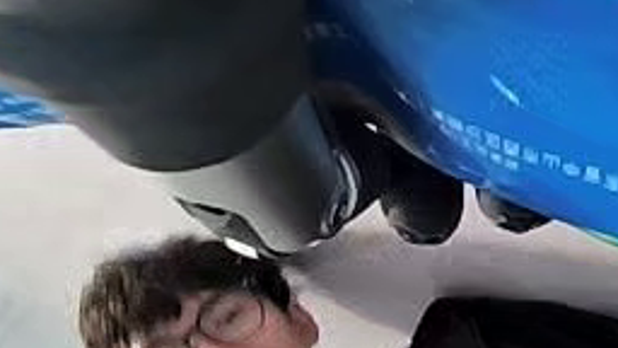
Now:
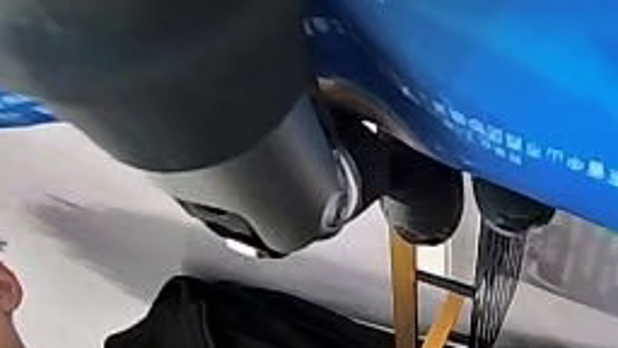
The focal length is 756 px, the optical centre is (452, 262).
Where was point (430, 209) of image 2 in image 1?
on the gripper
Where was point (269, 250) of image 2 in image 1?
on the gripper
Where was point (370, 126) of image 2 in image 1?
on the gripper
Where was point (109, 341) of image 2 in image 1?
out of view
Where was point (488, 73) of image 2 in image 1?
moved
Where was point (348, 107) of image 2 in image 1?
on the gripper
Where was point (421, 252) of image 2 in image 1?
out of view
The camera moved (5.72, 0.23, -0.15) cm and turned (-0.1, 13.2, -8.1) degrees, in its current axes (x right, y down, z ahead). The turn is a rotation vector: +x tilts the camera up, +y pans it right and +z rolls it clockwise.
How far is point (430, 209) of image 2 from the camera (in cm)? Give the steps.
Match in image 1: it moves with the camera, so can't triangulate
Estimated depth ≈ 13.3 cm
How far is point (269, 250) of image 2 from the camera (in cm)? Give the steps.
Match in image 1: it moves with the camera, so can't triangulate
Estimated depth ≈ 11.4 cm
